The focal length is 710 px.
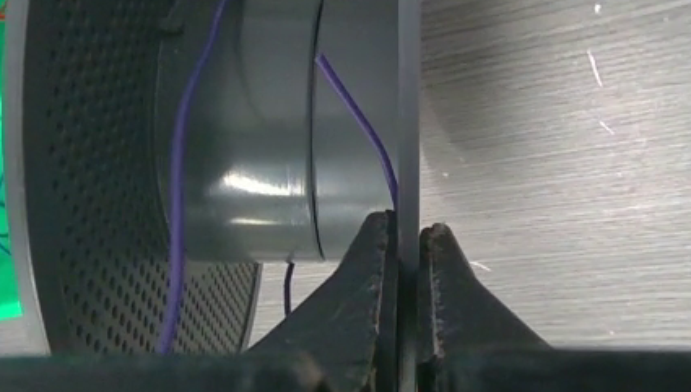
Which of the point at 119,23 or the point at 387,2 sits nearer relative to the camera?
the point at 119,23

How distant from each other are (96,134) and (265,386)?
0.118m

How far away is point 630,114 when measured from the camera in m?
0.281

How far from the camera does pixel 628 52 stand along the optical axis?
270 mm

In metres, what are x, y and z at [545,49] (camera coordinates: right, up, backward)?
(0.084, 0.061, -0.283)

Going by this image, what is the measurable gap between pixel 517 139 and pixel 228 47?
17.1 cm

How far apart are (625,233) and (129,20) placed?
0.773 ft

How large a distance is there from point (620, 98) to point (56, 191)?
0.226 metres

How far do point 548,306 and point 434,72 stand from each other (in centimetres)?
12.8

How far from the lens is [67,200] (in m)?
0.134

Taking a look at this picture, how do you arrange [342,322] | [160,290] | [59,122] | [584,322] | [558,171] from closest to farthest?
1. [342,322]
2. [59,122]
3. [160,290]
4. [558,171]
5. [584,322]

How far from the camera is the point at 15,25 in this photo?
0.397ft

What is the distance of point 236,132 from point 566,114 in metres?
0.173

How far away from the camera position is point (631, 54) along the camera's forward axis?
270 millimetres

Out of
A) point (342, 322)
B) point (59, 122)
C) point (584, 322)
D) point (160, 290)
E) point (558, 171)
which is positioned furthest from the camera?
point (584, 322)

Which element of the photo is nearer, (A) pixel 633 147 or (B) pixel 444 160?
(A) pixel 633 147

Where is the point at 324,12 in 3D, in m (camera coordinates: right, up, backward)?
(-0.005, 0.046, -0.176)

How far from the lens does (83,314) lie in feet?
0.460

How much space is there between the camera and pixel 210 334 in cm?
19.9

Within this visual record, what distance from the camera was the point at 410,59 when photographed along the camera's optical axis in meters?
0.111

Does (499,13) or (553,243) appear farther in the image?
(553,243)

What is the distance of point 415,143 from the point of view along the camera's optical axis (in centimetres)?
11.3

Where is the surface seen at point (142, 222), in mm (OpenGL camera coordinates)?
(-44, -5, -162)
